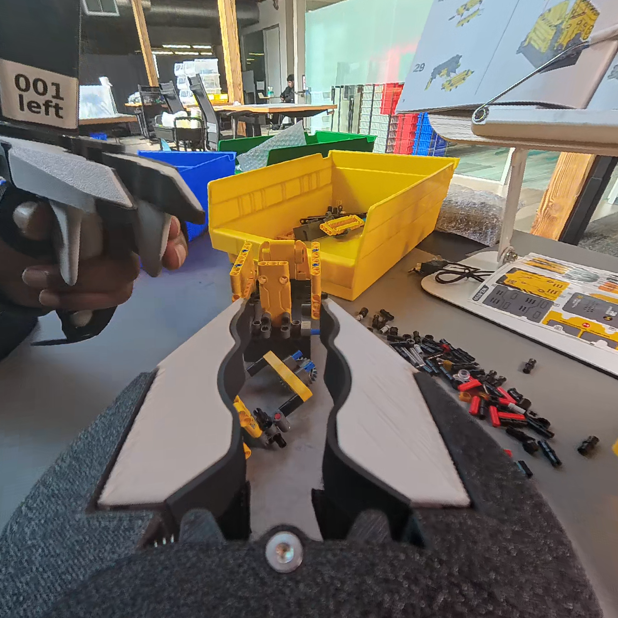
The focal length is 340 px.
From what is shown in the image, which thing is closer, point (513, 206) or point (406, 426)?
point (406, 426)

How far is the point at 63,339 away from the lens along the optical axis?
304 millimetres

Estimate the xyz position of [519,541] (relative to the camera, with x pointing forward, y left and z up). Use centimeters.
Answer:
(5.6, -3.6, -4.0)

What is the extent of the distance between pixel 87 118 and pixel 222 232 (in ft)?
8.730

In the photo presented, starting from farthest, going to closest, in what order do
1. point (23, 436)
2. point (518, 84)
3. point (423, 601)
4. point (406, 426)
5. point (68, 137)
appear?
point (518, 84) > point (23, 436) > point (68, 137) > point (406, 426) > point (423, 601)

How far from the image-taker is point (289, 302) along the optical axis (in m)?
0.270

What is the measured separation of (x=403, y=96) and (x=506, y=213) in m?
0.168

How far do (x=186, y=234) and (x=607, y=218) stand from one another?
146.44 inches

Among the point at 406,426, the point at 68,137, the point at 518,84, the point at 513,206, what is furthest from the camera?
the point at 513,206

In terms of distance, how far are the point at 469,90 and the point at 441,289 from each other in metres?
0.182

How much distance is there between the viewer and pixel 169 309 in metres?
0.356

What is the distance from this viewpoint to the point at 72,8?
189mm

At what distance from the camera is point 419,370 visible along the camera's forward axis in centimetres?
27.1

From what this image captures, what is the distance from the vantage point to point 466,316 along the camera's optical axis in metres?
0.345

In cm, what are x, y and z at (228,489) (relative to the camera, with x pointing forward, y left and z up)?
(6.8, 1.8, -3.9)

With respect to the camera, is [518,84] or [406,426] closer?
[406,426]

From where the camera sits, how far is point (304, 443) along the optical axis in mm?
213

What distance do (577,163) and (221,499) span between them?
2747 millimetres

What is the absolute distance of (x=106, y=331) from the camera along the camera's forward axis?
0.319 meters

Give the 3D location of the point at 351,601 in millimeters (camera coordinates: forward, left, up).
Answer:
(43, -6, -41)

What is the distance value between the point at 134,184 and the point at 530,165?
4957 mm

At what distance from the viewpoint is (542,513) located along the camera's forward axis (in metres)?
0.061
